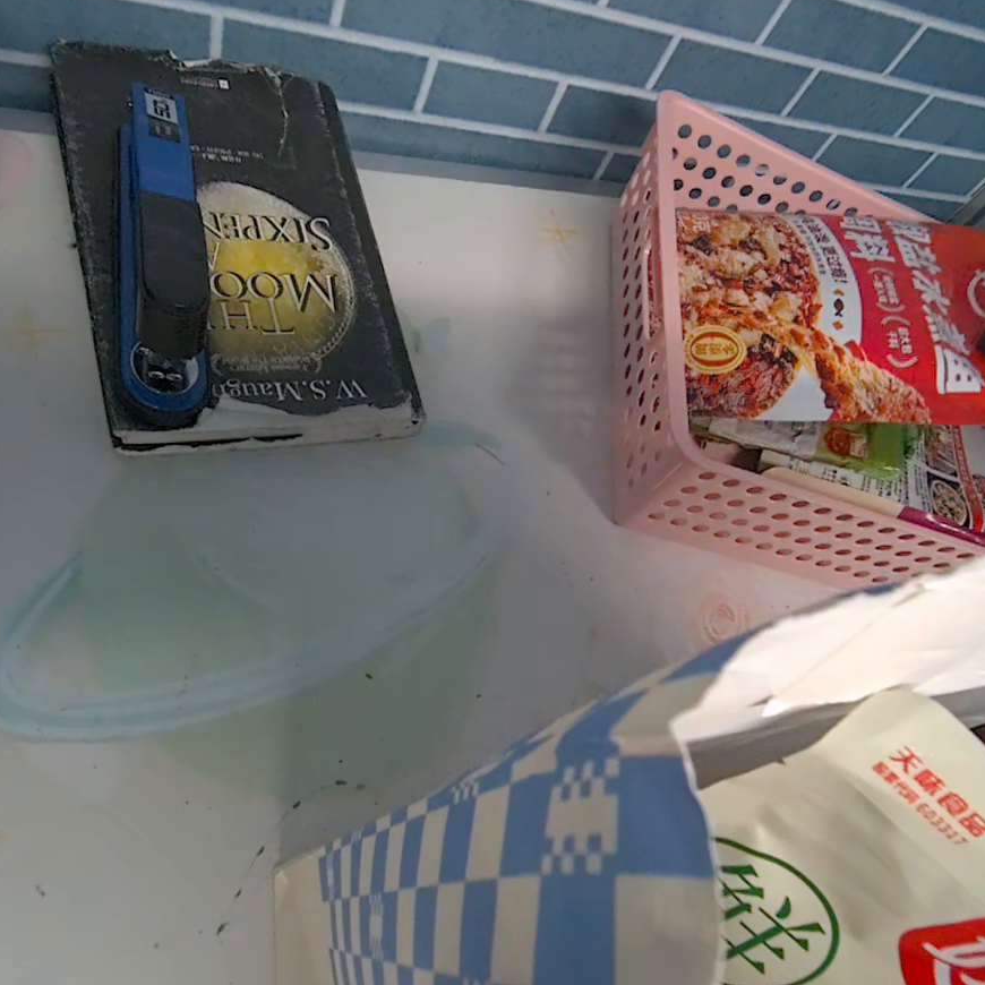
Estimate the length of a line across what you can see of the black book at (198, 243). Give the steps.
Actual span ≈ 14.7 cm
Edge pixels: (81, 263), (367, 215)
Apparent span = √((367 - 81)² + (263 - 215)²) = 290 px
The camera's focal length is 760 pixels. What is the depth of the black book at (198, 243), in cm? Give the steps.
Depth = focal length × actual span / apparent span = 760 × 14.7 / 290 = 38.5 cm
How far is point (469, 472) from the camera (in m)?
0.414
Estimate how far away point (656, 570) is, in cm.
44.2
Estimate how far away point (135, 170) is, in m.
0.334
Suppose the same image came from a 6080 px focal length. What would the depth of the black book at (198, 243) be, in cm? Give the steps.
Depth = focal length × actual span / apparent span = 6080 × 14.7 / 290 = 308.2 cm
